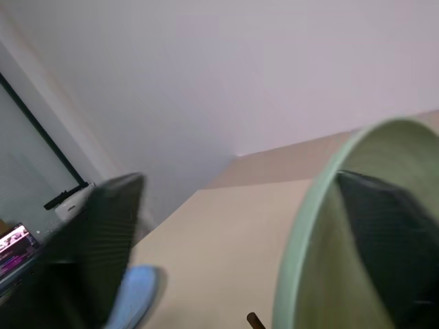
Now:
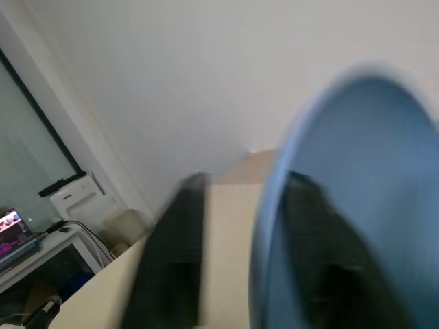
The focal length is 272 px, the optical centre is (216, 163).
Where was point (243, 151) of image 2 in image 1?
[230, 155]
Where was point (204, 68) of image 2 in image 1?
[188, 81]
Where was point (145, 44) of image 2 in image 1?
[132, 62]
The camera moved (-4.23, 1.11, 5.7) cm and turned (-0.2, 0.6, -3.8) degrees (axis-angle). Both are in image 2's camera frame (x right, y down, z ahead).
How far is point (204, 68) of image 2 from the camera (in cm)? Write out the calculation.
Same point in image 1: (188, 81)
Lens distortion: small
Without the rotation = (188, 81) rotated by (0.2, -0.6, 3.8) degrees = (191, 78)
Parallax in x = 191 - 204 = -13 px
Pixels from centre = 191 - 216 = -25 px
Depth = (focal length · move right - pixels from centre · move ahead) / parallax = (272 · (-4.23) - (-25) · 5.7) / (-13) = (-1150.56 - (-142.5)) / (-13) = -1008.06 / (-13) = 77.5 cm
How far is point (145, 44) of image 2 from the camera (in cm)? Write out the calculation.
Same point in image 1: (132, 62)
Lens distortion: small
Without the rotation = (132, 62) rotated by (0.2, -0.6, 3.8) degrees = (136, 55)
Parallax in y = 55 - 44 = 11 px
Pixels from centre = 55 - 163 = -108 px
Depth = (focal length · move down - pixels from centre · move ahead) / parallax = (272 · 1.11 - (-108) · 5.7) / 11 = (301.92 - (-615.6)) / 11 = 917.52 / 11 = 83.4 cm
